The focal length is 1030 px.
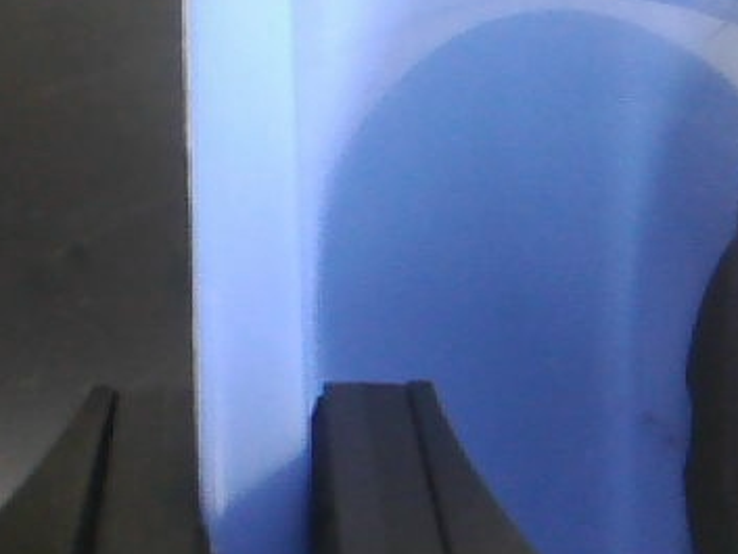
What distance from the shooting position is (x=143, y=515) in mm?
84

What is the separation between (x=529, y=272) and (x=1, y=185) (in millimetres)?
224

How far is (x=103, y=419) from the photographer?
0.094 m

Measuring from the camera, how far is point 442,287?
0.647 ft

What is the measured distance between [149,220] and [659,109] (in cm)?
21.7

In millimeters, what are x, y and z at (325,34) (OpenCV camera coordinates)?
(-8, -43, 180)

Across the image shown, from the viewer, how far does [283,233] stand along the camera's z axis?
11.2cm

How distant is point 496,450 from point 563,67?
77mm

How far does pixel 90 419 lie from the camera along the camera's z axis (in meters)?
0.095

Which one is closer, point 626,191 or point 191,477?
point 191,477

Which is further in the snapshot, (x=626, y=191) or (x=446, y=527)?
(x=626, y=191)

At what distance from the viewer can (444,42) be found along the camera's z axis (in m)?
0.196

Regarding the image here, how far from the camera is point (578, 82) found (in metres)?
0.213

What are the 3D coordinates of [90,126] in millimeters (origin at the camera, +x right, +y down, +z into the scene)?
(-105, -57, 382)

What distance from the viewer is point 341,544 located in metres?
0.082

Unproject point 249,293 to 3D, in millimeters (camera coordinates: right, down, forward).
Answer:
(-13, 2, 109)

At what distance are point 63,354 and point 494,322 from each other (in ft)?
0.680

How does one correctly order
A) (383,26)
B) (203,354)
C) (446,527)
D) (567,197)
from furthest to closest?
(567,197) > (383,26) > (203,354) > (446,527)

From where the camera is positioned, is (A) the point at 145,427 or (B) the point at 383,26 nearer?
(A) the point at 145,427

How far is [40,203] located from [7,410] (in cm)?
7.5

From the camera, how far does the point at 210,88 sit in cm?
11.2

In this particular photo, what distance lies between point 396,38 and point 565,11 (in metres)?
0.042

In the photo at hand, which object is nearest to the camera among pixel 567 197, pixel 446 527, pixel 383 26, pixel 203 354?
pixel 446 527
